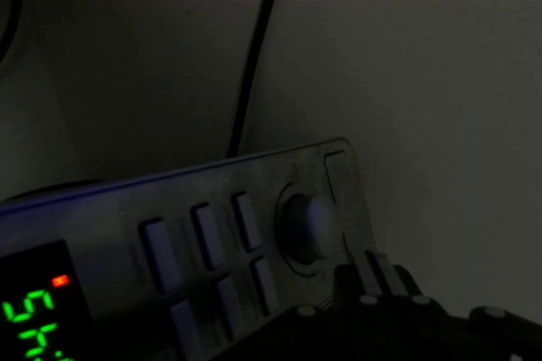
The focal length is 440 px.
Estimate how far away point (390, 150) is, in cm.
26.8
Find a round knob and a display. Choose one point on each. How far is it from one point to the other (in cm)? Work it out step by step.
Round knob: at (307, 215), depth ~ 19.8 cm
Display: at (23, 288), depth ~ 10.8 cm
Offset in the image plane ~ 7.9 cm
Depth offset = 19.8 - 10.8 = 9.0 cm
Total distance = sqrt(offset in the image plane**2 + depth offset**2) = sqrt(7.9**2 + 9.0**2) = 12.0 cm
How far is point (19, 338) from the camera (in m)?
0.106
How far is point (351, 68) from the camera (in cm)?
26.8
